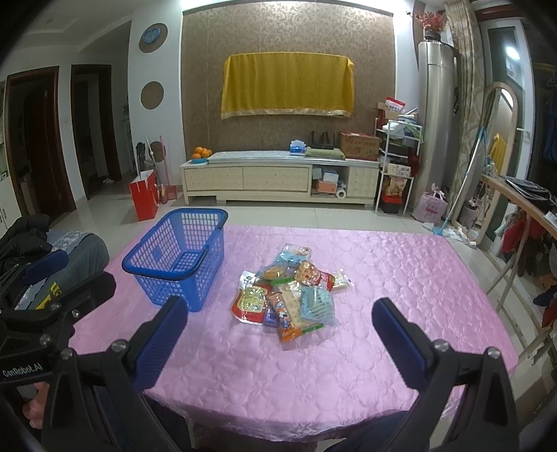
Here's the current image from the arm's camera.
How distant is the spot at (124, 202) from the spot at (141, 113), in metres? 0.949m.
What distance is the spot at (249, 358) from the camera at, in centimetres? 32.2cm.
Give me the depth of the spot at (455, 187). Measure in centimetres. 142.1cm.
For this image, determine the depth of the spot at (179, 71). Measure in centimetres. 152.3cm.
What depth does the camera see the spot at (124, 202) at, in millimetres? 1931mm.
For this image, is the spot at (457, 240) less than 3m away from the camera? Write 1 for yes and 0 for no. 1
